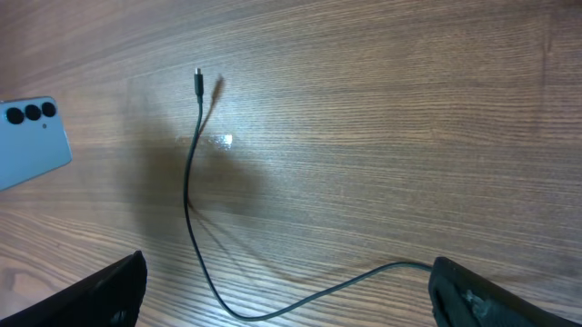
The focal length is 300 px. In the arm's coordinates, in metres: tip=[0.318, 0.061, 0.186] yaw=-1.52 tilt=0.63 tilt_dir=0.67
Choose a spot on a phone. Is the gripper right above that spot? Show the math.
Phone: at (35, 150)
Going straight down, the gripper lands at: (372, 214)
Gap right in the picture ≈ -0.280 m
Gap up in the picture ≈ 0.057 m
Picture right, in the arm's axes = (cos(yaw), sin(yaw)) = (cos(-1.52), sin(-1.52)) = (0.051, -0.999)
Picture up, in the arm's axes = (-sin(yaw), cos(yaw)) = (0.999, 0.051)
Move = gap right * picture right + gap up * picture up = -0.280 * (0.051, -0.999) + 0.057 * (0.999, 0.051) = (0.043, 0.283) m
New position = tip + move = (0.318, 0.061) + (0.043, 0.283) = (0.361, 0.344) m
Distance to move = sqrt(0.043^2 + 0.283^2) = 0.286 m
Lined up (within 0.02 m)? 0.286 >= 0.02, so no
